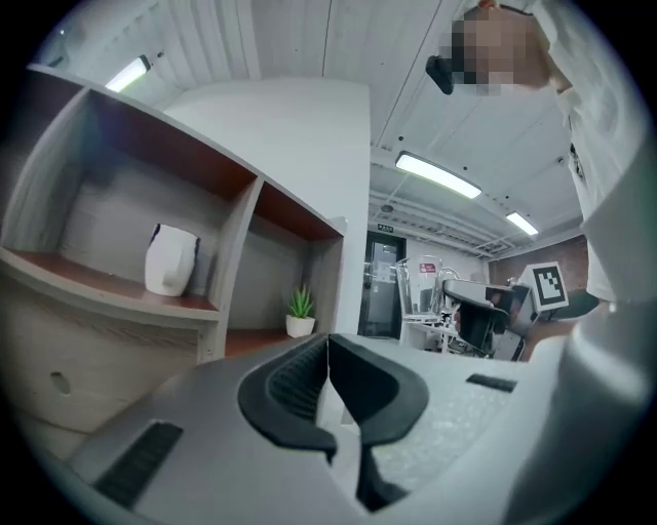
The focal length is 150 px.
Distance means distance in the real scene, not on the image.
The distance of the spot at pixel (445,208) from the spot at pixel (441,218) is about 0.20 m.
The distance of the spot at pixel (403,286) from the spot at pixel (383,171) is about 2.28 m.
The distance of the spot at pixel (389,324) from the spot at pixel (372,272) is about 1.25 m.
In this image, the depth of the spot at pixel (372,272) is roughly 3.38 m.
